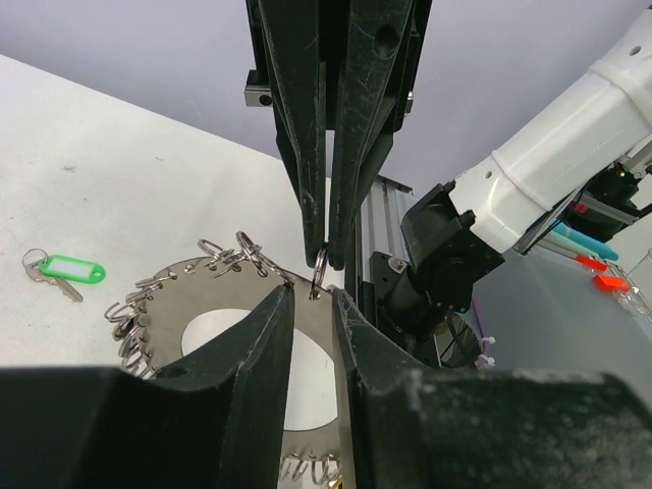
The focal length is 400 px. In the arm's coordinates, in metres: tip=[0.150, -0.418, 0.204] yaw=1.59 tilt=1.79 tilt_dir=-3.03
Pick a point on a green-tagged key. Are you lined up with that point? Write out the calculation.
Green-tagged key: at (57, 265)
Spot straight below the gripper: below the image
Gap right in the image ≈ -0.162 m
Gap up in the image ≈ 0.139 m
Image right, in the arm's axes = (cos(yaw), sin(yaw)) = (cos(1.59), sin(1.59)) = (-0.019, 1.000)
Image up, in the arm's axes = (-sin(yaw), cos(yaw)) = (-1.000, -0.019)
Move = gap right · image right + gap up · image up = -0.162 · (-0.019, 1.000) + 0.139 · (-1.000, -0.019) = (-0.136, -0.165) m
New position = tip + move = (0.150, -0.418) + (-0.136, -0.165) = (0.014, -0.583) m
Distance to move = √((-0.136)² + (-0.165)²) = 0.214 m
Lined up (within 0.02 m)? 0.214 ≥ 0.02, so no
